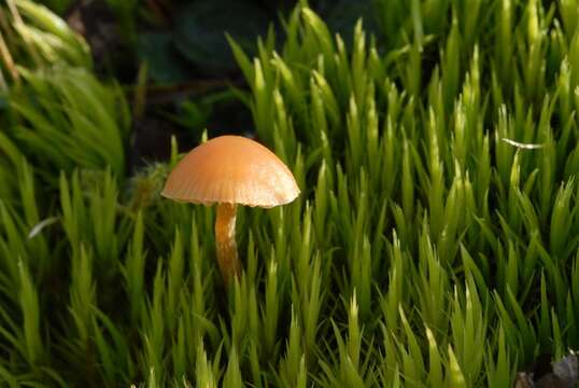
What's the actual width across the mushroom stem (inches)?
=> It's about 0.1 in across.
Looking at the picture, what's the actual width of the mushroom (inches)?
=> About 0.8 in, judging by the image.
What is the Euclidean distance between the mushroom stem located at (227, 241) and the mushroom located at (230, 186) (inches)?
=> Looks like 0.6 in.
